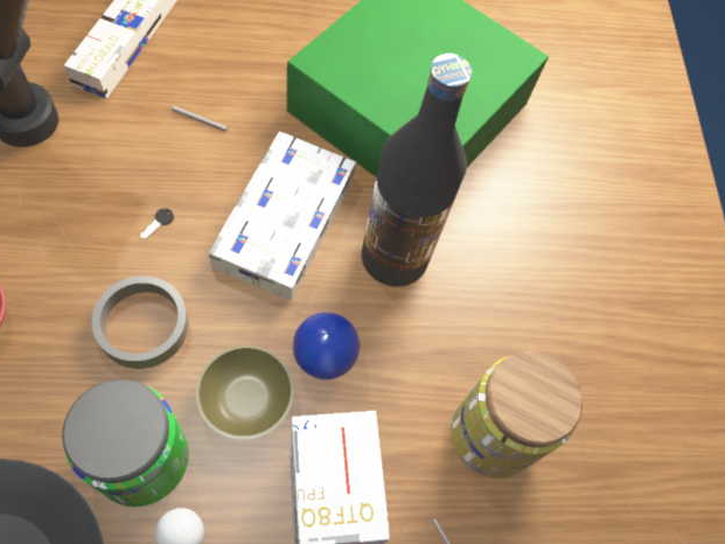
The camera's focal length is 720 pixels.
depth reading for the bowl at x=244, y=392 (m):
0.715
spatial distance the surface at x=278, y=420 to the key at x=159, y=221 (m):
0.266
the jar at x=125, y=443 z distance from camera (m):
0.568
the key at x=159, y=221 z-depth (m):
0.789
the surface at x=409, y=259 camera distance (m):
0.728
